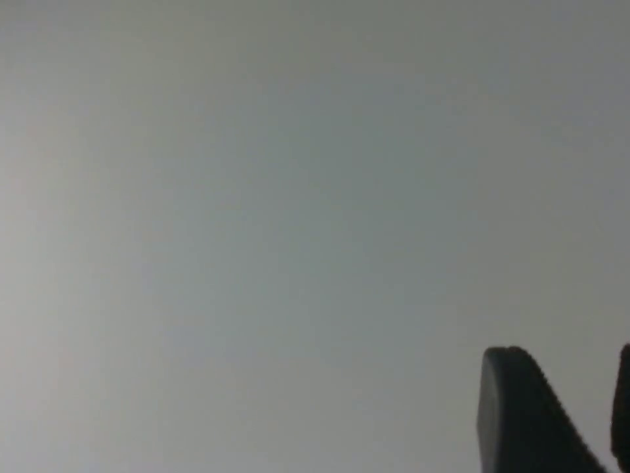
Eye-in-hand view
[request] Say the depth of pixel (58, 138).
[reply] 51 cm
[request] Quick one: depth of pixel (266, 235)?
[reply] 47 cm
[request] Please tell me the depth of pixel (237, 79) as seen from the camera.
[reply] 48 cm
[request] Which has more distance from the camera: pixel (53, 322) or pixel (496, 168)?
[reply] pixel (53, 322)
